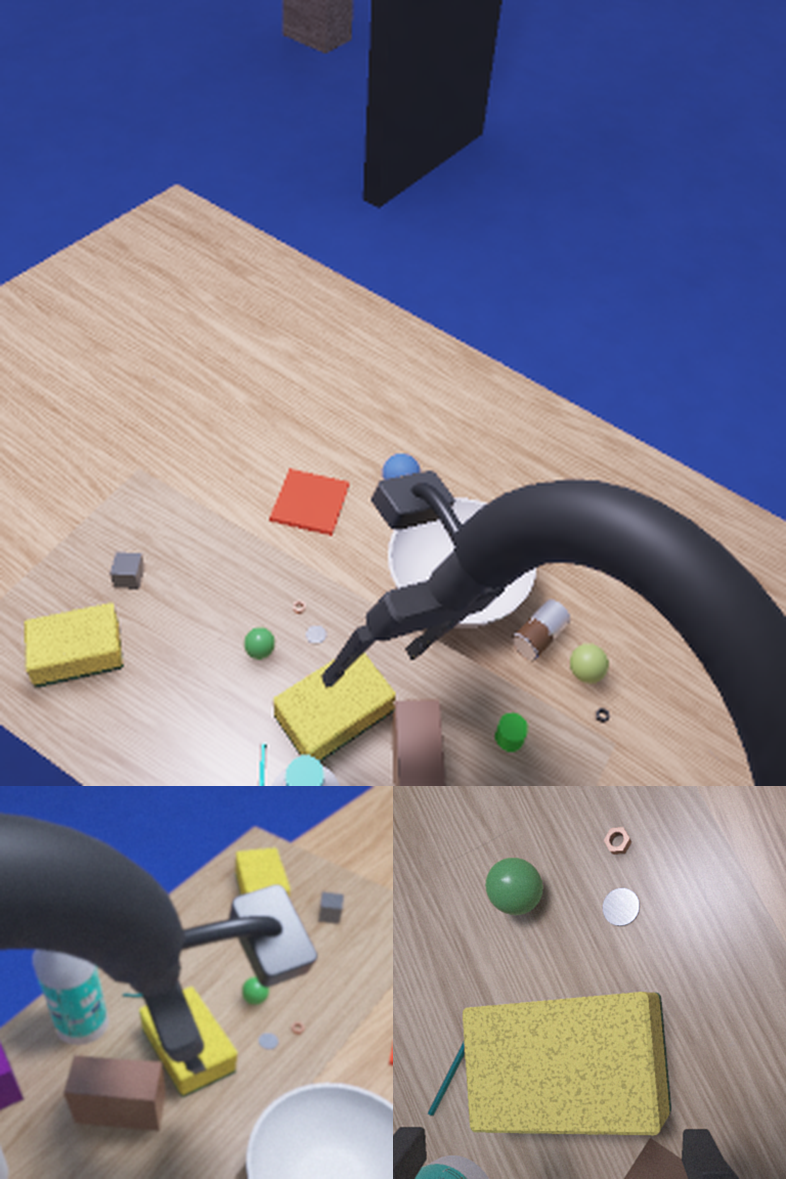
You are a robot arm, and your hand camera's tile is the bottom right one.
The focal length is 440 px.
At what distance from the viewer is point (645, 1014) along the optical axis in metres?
0.202

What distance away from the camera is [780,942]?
0.220 meters

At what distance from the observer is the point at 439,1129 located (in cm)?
28.4

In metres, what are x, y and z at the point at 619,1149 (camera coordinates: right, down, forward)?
(0.017, 0.094, 0.245)

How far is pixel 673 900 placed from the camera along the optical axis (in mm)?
238

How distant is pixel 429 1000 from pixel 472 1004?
0.109 ft

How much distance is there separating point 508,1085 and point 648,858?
144mm

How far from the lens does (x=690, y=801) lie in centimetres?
23.7

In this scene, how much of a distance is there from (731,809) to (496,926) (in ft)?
0.497

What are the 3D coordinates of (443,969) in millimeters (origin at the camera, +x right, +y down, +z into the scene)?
(-95, -8, 287)

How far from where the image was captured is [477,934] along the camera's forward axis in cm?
27.9

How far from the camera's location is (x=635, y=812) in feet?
0.810

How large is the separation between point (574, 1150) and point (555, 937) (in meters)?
0.125

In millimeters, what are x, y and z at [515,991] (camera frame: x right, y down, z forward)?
(-46, 5, 269)

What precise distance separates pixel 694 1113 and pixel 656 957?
86 millimetres

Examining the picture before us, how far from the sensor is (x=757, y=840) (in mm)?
227

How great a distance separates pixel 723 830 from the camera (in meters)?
0.233
